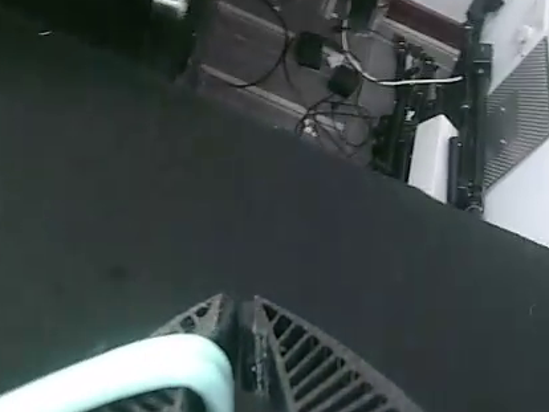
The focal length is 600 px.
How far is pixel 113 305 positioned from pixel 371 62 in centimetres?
126.7

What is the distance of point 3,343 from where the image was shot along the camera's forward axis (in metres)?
0.305

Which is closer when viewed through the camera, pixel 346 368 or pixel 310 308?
pixel 346 368

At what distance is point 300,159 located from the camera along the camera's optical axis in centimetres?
41.9

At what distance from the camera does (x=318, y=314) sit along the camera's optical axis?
361 millimetres

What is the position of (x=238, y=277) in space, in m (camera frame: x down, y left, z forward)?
(0.043, 0.022, 0.360)

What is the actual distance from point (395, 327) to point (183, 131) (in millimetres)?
188

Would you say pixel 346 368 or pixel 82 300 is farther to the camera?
pixel 82 300

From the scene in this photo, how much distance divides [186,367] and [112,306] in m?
0.241

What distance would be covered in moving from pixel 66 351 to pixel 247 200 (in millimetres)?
143

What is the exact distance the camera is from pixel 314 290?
1.210 ft

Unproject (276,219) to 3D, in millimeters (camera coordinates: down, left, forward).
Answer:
(9, -1, 389)

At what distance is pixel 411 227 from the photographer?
0.415 m

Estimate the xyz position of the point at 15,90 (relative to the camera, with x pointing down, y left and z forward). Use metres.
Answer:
(-0.072, 0.162, 0.386)

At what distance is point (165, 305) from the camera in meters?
0.338

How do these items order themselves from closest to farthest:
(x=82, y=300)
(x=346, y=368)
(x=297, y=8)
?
(x=346, y=368)
(x=82, y=300)
(x=297, y=8)

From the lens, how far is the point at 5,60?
0.396 metres

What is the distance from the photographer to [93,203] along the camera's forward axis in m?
0.360

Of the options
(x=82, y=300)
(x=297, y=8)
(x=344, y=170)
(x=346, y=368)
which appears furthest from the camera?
(x=297, y=8)

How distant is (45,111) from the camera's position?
383mm

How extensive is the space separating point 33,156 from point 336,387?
0.313 meters

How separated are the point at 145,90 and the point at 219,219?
107mm
